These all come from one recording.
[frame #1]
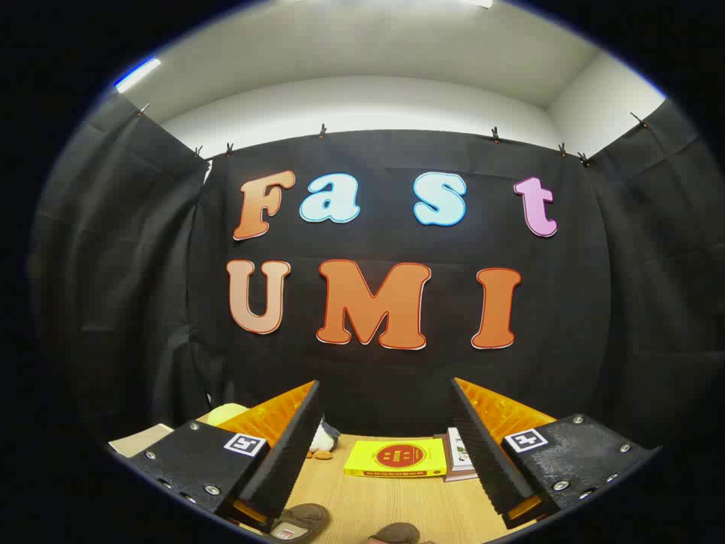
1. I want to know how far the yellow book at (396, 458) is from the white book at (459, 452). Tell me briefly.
Somewhere around 16.1 cm.
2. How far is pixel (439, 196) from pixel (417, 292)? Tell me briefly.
38.4 cm or so.
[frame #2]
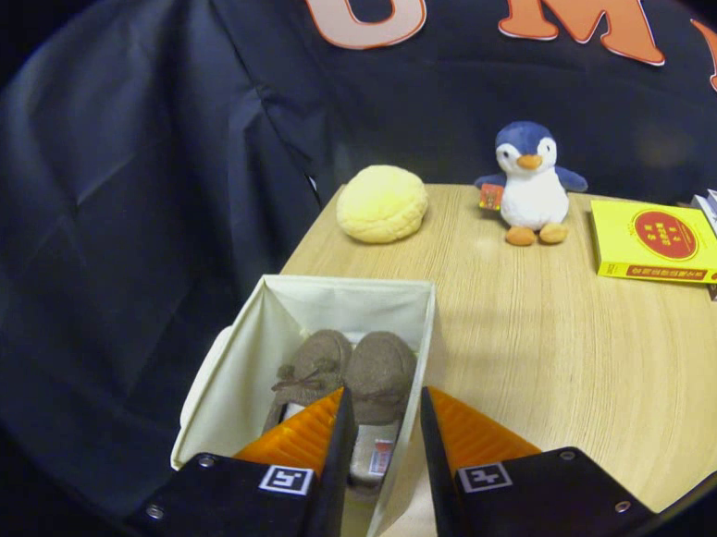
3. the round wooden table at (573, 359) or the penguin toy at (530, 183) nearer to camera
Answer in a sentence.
The nearer one is the round wooden table.
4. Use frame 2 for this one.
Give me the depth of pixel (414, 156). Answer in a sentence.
Its depth is about 70.9 cm.
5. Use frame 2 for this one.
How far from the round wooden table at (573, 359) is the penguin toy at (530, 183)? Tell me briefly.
Around 30.6 cm, point to point.
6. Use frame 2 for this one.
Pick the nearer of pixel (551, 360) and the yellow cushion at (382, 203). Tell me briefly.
Pixel (551, 360), it seems.
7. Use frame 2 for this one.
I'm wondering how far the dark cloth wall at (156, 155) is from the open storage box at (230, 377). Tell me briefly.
Looks like 64.8 cm.
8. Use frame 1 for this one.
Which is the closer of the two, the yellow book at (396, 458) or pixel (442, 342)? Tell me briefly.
Should be the yellow book at (396, 458).
